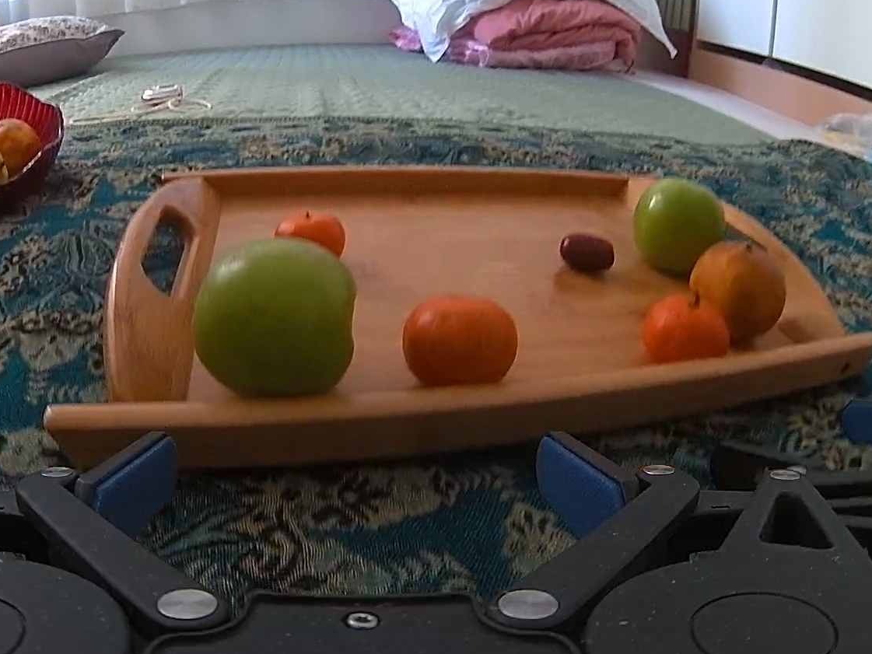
### Does the glossy green apple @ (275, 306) come after or before the image centre in a left-to-right scan?
Options: after | before
before

### If an object at the centre and the glossy green apple were listed from left to right, would the glossy green apple be listed after or before the centre object?
Options: before | after
before

